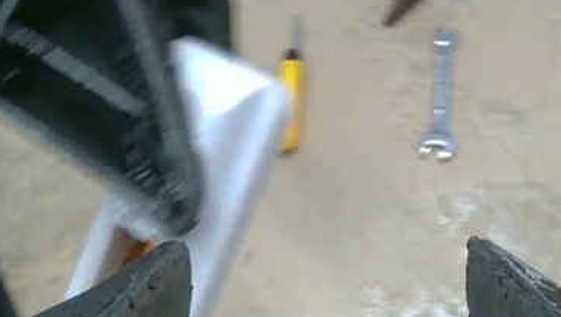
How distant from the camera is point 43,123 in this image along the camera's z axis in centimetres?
20.5

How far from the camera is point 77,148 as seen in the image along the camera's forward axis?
20.2 cm

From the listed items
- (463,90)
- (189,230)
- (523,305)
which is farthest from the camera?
(463,90)

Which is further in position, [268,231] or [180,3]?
[268,231]

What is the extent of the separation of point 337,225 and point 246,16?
249 mm

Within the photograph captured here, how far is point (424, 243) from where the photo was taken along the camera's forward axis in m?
0.42

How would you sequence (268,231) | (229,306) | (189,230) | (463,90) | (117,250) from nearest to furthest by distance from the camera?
(189,230)
(117,250)
(229,306)
(268,231)
(463,90)

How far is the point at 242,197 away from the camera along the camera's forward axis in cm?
19.9

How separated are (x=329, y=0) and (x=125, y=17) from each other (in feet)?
1.38

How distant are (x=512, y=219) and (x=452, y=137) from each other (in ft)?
0.26

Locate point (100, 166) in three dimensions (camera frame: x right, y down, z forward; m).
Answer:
(-0.052, 0.002, 0.201)

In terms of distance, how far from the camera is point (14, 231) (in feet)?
1.67

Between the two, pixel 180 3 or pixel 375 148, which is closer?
pixel 180 3

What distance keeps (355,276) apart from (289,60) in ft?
0.65

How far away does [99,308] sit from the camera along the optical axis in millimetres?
100

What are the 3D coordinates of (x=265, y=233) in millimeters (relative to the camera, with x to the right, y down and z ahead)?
(-10, 50, 454)

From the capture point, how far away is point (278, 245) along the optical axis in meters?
0.45

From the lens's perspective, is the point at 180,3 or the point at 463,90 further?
the point at 463,90

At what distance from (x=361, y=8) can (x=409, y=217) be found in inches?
8.83

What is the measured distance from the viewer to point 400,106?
49.7 cm

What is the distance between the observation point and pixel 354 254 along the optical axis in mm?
427

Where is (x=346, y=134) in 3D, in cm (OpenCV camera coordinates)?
(4.9, -1.8, 49.2)
